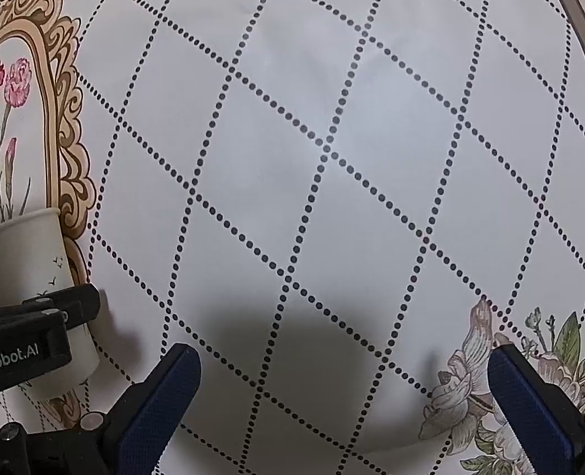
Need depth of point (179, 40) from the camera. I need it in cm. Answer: 17.5 centimetres
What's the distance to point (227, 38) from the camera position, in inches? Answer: 6.8 inches
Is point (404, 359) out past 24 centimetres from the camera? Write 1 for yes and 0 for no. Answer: 0
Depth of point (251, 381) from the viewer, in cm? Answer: 19.3 centimetres
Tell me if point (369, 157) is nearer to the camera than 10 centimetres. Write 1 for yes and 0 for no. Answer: 0
